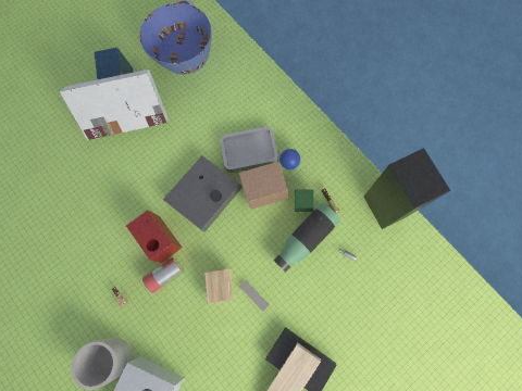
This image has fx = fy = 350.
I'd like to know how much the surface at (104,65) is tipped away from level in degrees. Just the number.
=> 0
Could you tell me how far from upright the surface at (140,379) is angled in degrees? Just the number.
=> 90
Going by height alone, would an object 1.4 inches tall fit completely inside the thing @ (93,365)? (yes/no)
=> Yes.
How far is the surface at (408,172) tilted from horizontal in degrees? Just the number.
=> 0
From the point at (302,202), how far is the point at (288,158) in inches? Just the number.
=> 3.4
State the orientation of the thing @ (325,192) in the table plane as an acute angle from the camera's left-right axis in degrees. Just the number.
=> 63
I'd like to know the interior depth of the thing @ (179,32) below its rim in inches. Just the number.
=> 2.1
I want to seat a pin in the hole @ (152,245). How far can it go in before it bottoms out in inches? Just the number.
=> 1.4
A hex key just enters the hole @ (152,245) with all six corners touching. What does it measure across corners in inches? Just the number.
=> 0.8
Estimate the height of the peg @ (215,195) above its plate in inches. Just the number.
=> 0.3
